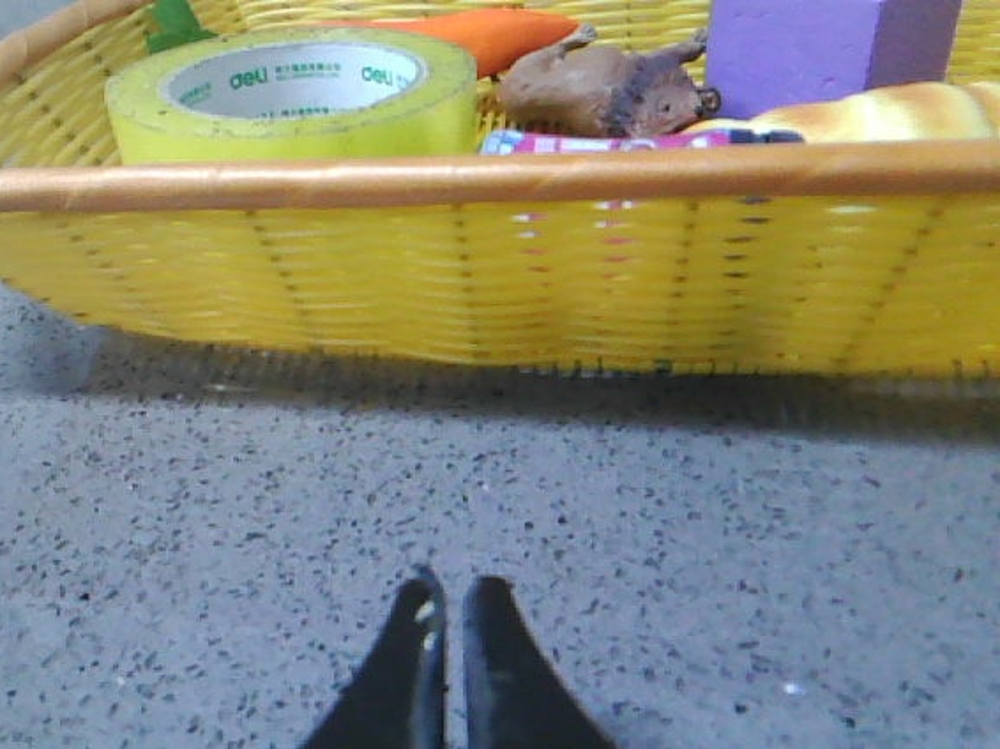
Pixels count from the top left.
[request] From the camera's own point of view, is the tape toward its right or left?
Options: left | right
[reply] left
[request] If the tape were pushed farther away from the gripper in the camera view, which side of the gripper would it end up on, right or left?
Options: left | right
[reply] left
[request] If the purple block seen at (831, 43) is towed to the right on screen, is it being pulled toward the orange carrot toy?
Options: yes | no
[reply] no
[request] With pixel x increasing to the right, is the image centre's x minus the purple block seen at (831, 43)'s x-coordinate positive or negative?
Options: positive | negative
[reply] negative
